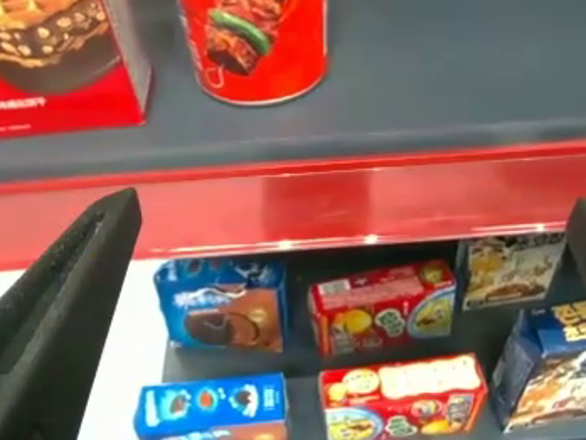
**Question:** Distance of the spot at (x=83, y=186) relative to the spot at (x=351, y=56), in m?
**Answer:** roughly 0.148 m

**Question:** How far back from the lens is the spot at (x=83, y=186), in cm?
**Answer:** Estimated at 24.5 cm.

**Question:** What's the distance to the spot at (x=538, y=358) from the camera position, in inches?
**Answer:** Maybe 18.1 in.

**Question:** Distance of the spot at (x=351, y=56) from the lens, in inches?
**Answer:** 11.4 in, roughly.

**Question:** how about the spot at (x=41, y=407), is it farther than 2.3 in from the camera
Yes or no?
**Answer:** Yes

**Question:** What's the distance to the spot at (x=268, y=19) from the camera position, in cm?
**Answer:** The camera is 23.9 cm from the spot at (x=268, y=19).

